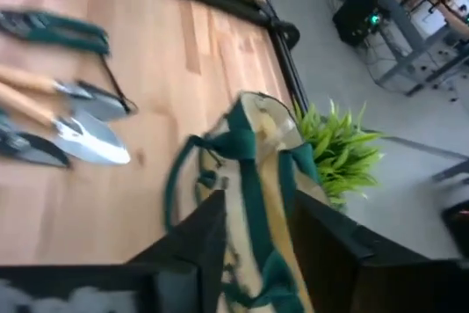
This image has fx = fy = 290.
With a horizontal ruler's zero at the left edge of the photo, which has the larger reading, the wooden-handled trowel at (88, 140) or the small green leafy plant at (345, 156)? The small green leafy plant.
Looking from the camera, should the label 'the thin dark strap at (133, 109) is on the right of the small green leafy plant at (345, 156)' be rejected? Yes.
